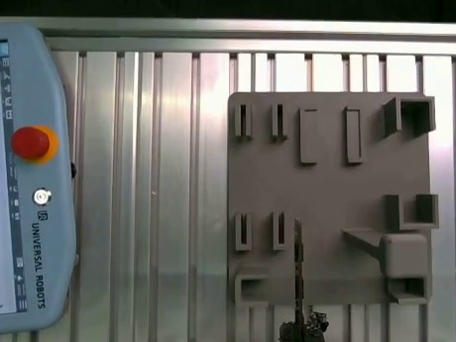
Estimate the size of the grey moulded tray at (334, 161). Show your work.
Real span ≈ 21.6 cm
Edge pixels: (333, 93), (333, 303)
Span in the image = 303 − 93 = 210 px
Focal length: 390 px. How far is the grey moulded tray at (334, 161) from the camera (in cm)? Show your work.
Depth = focal length × real span / span in the image = 390 × 21.6 / 210 = 40.1 cm
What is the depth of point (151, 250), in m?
0.401
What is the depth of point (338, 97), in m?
0.407
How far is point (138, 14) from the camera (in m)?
1.218
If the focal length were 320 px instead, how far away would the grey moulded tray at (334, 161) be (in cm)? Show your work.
Depth = focal length × real span / span in the image = 320 × 21.6 / 210 = 32.9 cm
